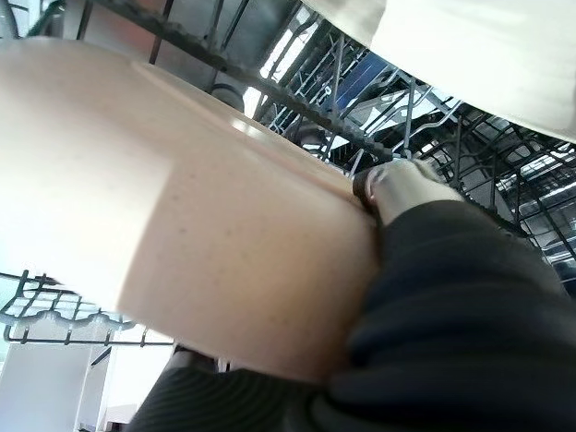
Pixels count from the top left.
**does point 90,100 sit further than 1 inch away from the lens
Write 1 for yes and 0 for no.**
1

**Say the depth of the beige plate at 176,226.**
Around 64 millimeters.

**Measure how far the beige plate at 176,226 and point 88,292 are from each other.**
Around 25 millimeters.

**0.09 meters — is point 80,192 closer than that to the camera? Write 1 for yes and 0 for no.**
1

